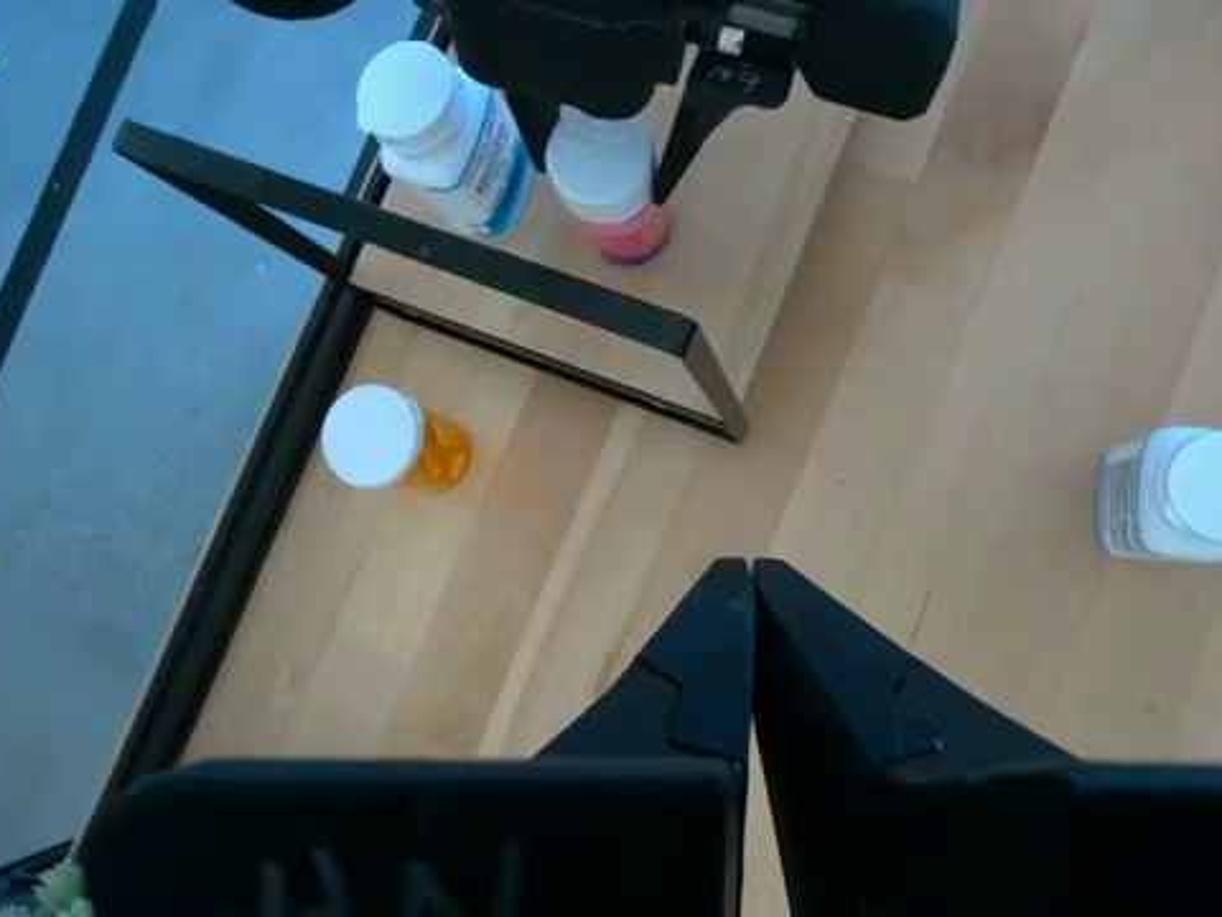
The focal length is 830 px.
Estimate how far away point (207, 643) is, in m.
0.418
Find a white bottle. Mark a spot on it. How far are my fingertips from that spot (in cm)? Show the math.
Where the fingertips would meet: pixel (744, 610), depth: about 11.0 cm
White bottle: pixel (439, 118), depth: about 29.6 cm
Forward = object depth - fingertip depth = 29.6 - 11.0 = 18.6 cm
Right of the fingertips: about -9.3 cm
Down from the fingertips: about -14.4 cm
Straight-line distance = sqrt(forward^2 + right^2 + down^2) = sqrt(18.6^2 + (-9.3)^2 + (-14.4)^2) = 25.3 cm
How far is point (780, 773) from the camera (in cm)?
8.3
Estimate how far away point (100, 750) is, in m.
1.262
